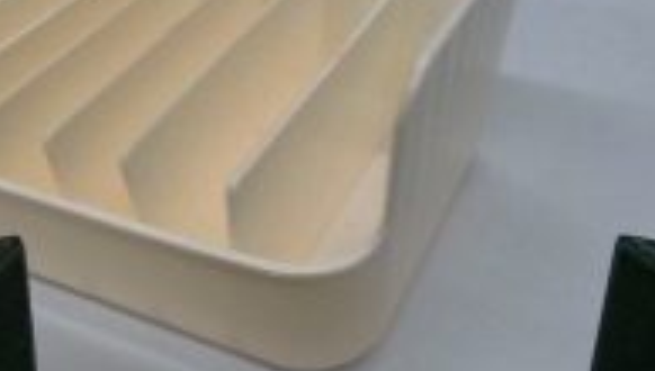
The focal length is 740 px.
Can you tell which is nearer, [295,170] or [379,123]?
[295,170]

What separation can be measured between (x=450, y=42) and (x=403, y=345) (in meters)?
0.09

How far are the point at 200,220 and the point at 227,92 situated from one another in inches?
1.51

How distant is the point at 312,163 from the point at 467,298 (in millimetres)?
62

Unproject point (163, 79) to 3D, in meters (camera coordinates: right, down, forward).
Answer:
(-0.050, -0.032, 0.221)

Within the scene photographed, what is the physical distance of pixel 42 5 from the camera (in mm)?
261

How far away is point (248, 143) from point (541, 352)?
0.347ft

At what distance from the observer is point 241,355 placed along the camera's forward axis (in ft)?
0.67

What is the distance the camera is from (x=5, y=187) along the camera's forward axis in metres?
0.19

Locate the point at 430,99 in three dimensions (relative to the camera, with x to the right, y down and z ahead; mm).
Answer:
(21, -17, 157)

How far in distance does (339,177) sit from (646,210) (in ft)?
0.33

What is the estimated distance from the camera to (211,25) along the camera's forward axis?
242 mm

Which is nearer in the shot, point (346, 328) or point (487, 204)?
point (346, 328)

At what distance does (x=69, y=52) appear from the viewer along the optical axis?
21.6cm

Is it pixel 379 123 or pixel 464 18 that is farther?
pixel 379 123

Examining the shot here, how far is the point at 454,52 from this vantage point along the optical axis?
0.549 feet

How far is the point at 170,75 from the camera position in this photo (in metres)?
0.22

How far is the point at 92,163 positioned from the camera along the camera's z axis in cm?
19.5

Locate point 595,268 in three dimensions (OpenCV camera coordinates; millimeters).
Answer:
(80, 25, 229)

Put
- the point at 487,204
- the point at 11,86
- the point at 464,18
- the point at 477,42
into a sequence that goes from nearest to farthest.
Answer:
1. the point at 464,18
2. the point at 477,42
3. the point at 11,86
4. the point at 487,204

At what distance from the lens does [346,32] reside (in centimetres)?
27.3

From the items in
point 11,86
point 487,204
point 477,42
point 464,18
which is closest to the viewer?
point 464,18

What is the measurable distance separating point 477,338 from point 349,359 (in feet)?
0.13
